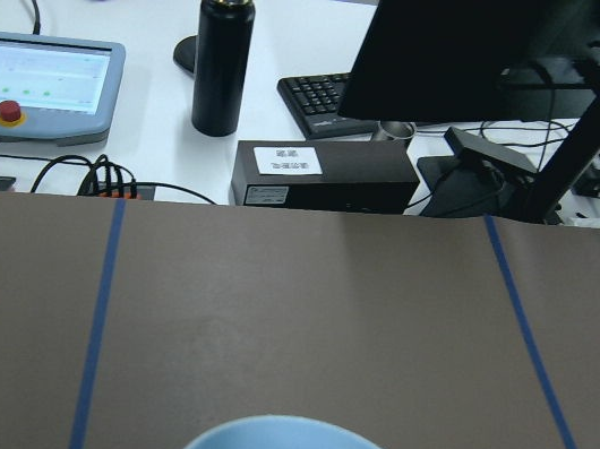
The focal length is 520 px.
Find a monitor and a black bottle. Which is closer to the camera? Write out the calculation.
Monitor: at (437, 61), depth ≈ 55.7 cm
Black bottle: at (226, 19), depth ≈ 62.8 cm
Depths: 55.7 < 62.8
Closer: monitor
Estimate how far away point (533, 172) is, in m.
0.736
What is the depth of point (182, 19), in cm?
94.2
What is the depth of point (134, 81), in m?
0.817
